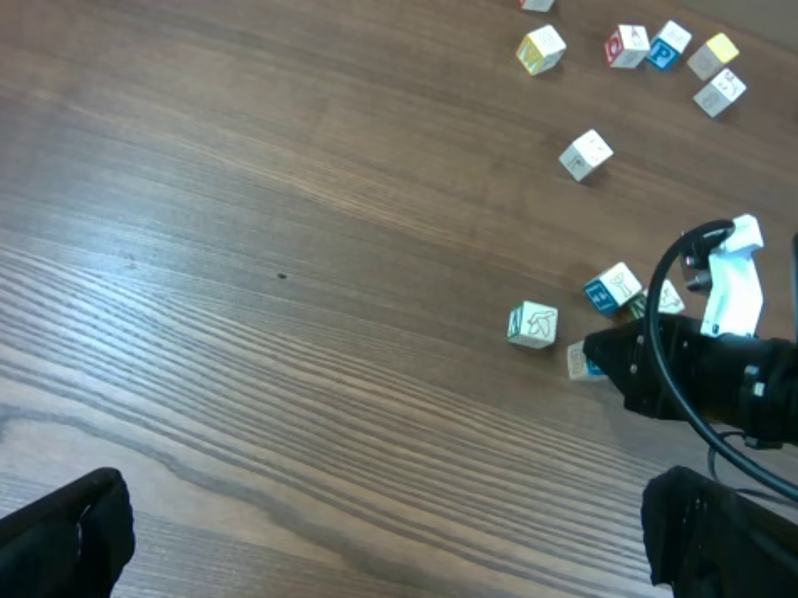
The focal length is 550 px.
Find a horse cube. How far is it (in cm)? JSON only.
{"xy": [625, 44], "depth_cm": 54.2}
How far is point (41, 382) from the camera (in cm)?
39.1
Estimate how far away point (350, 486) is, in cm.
41.0
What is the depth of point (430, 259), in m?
0.472
